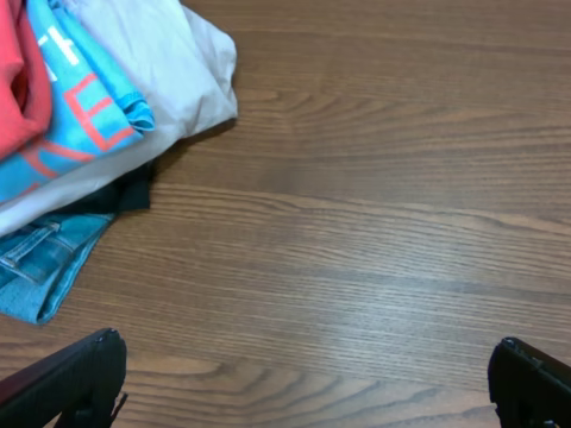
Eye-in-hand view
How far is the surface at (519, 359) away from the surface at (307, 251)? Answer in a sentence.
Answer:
The surface at (519, 359) and the surface at (307, 251) sit about 282 mm from each other.
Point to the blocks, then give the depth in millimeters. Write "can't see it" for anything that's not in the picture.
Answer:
can't see it
